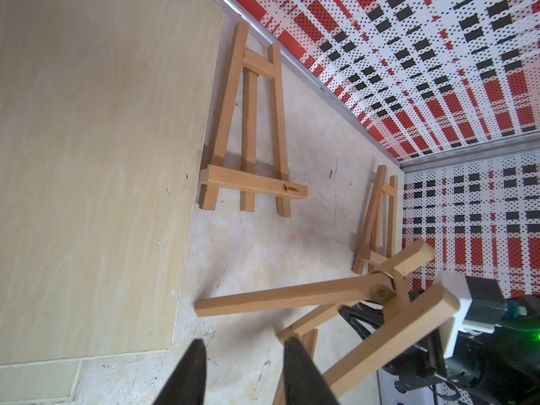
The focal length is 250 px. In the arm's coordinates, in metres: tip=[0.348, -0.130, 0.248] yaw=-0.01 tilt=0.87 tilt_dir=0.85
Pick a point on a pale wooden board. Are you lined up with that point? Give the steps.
Pale wooden board: pixel (40, 383)
Going straight down, the gripper lands at: (117, 288)
Error right in the picture ~ -0.060 m
Error up in the picture ~ -0.076 m
Picture right, in the arm's axes = (cos(yaw), sin(yaw)) = (cos(-0.01), sin(-0.01)) = (1.000, -0.010)
Picture up, in the arm's axes = (-sin(yaw), cos(yaw)) = (0.010, 1.000)
Move = error right * picture right + error up * picture up = -0.060 * (1.000, -0.010) + (-0.076) * (0.010, 1.000) = (-0.061, -0.075) m
Target = tip + move = (0.348, -0.130) + (-0.061, -0.075) = (0.287, -0.205) m
Length of the move = sqrt((-0.061)**2 + (-0.075)**2) = 0.097 m
Lined up (within 0.02 m)? 0.097 >= 0.02, so no
